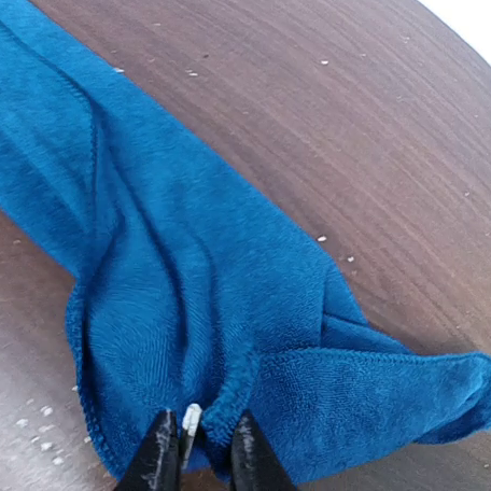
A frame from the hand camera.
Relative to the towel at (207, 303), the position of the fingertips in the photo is lower.
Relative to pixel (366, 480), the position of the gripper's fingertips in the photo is higher.
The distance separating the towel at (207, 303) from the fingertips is 7.1 centimeters.
